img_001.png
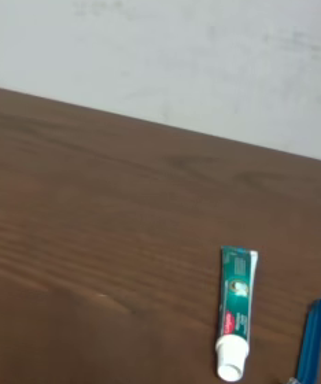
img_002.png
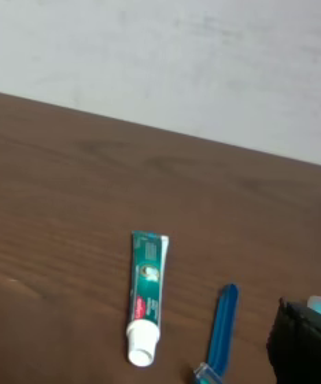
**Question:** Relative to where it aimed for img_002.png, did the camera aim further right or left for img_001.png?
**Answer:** left

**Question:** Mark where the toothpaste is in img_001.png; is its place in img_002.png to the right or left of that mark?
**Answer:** left

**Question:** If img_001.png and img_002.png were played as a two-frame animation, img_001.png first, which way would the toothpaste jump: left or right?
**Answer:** left

